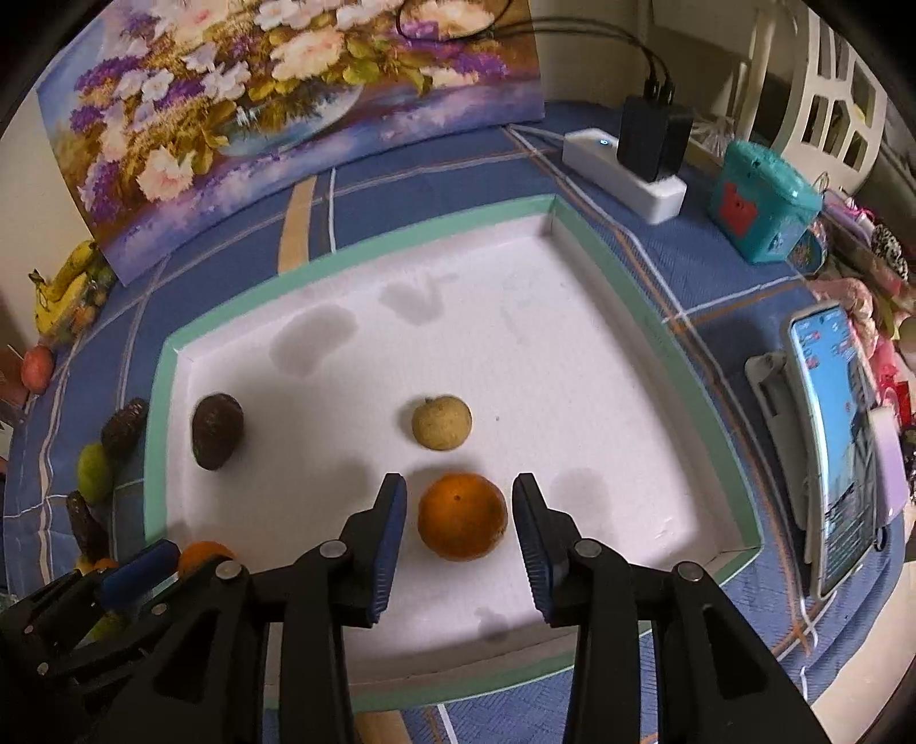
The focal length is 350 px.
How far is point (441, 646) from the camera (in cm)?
12.4
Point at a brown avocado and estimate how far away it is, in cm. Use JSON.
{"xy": [216, 424], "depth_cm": 15.4}
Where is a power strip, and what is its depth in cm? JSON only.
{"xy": [624, 172], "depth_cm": 21.6}
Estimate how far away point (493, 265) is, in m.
0.210
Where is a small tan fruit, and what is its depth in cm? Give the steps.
Location: (441, 422)
Opposite edges: (410, 423), (472, 423)
Apparent size = 472 − 410 = 62 px
Actual size ≈ 2.7 cm
Depth = focal length × actual size ÷ apparent size = 350 × 2.7 ÷ 62 = 15.2 cm
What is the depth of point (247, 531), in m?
0.155
